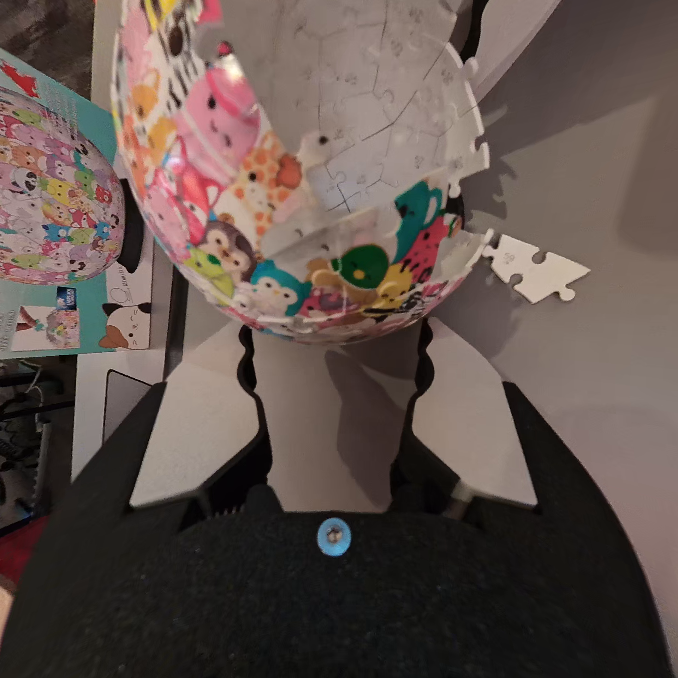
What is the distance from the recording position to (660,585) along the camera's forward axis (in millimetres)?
124

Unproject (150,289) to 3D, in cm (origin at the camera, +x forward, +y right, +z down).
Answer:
(26.9, -17.8, -4.7)

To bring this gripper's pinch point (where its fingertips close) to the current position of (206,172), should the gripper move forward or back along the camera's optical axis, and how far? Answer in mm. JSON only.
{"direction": "back", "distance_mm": 86}

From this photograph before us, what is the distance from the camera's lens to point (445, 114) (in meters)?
0.071

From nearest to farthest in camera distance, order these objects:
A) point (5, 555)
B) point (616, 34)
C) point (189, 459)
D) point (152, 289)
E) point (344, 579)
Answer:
point (344, 579) → point (189, 459) → point (616, 34) → point (152, 289) → point (5, 555)

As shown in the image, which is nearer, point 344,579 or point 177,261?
point 344,579

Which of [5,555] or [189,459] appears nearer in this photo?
[189,459]

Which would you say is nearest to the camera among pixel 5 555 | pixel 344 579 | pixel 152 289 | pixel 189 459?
pixel 344 579

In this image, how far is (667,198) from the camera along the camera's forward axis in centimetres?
11.9

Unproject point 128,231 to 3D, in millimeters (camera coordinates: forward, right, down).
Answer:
(246, -182, -93)

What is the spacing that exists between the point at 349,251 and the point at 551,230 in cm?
12.9

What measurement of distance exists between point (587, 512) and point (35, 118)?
33.5cm

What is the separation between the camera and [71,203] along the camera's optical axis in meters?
0.210

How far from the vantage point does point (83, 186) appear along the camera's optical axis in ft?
0.704

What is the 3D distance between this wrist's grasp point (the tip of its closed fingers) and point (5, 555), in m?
2.505

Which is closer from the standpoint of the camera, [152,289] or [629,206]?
[629,206]

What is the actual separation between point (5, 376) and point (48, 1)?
2185mm

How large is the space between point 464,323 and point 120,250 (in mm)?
277

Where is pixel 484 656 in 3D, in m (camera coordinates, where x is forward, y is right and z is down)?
(0.037, 0.019, 0.042)

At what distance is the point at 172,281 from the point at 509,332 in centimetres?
26.7

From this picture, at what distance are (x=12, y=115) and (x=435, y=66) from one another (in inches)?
10.25

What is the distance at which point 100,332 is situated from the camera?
0.778ft

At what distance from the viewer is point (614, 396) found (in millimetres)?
129

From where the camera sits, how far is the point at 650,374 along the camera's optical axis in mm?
124

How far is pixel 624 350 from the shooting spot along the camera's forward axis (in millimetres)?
127

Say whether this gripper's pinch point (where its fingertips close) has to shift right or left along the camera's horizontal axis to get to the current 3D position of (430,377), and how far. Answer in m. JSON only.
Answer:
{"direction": "right", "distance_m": 0.031}

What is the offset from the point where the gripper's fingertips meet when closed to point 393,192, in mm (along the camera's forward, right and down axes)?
(-84, 13, -21)
